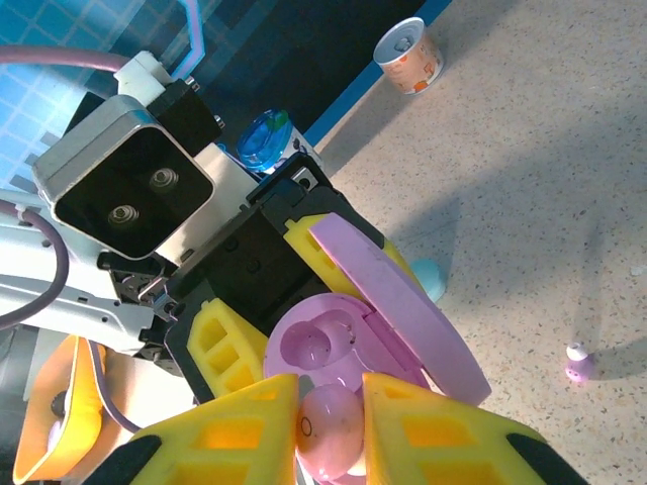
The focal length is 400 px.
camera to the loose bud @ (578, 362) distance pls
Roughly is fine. 27 centimeters.
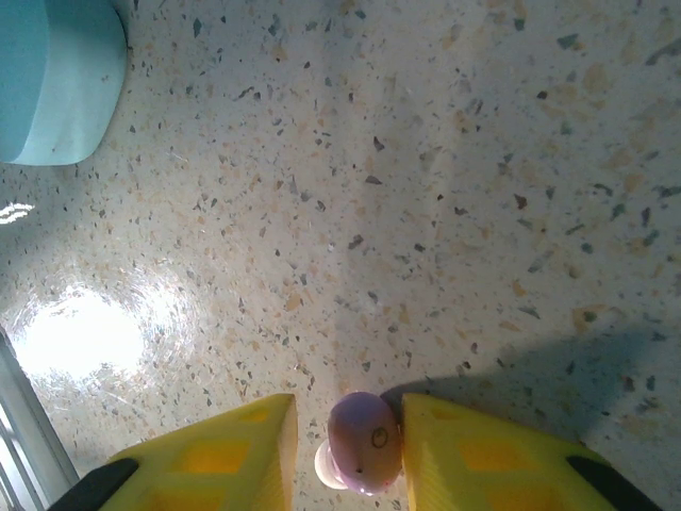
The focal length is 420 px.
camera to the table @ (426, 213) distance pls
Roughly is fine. 8 centimeters.
